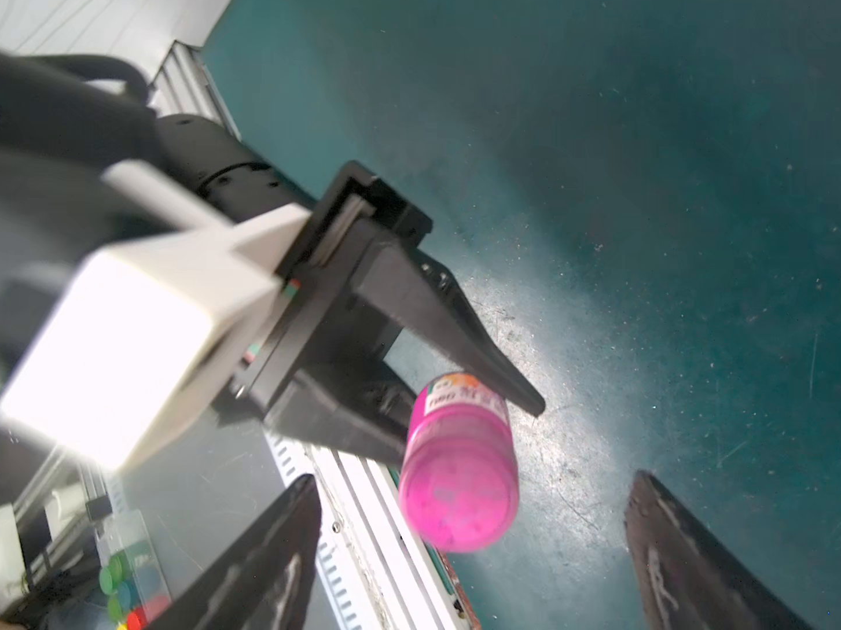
- width across the jar (cm): 3.2
